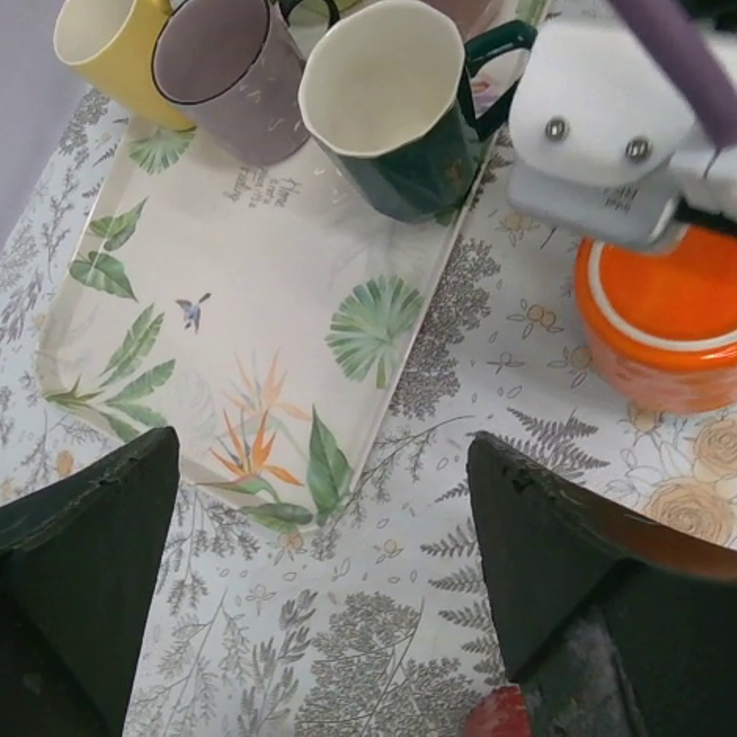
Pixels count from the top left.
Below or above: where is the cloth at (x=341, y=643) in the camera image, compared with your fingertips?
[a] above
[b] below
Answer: [b]
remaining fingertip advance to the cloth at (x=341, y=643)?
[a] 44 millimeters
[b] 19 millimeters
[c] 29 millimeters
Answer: [c]
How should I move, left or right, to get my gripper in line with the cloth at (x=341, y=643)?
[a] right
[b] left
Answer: [a]
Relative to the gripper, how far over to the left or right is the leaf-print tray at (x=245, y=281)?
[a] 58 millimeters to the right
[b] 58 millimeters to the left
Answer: [b]
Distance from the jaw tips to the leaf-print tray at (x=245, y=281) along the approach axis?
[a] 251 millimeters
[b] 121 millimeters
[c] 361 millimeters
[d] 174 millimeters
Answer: [a]
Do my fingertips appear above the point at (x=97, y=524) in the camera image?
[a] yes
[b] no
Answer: [a]
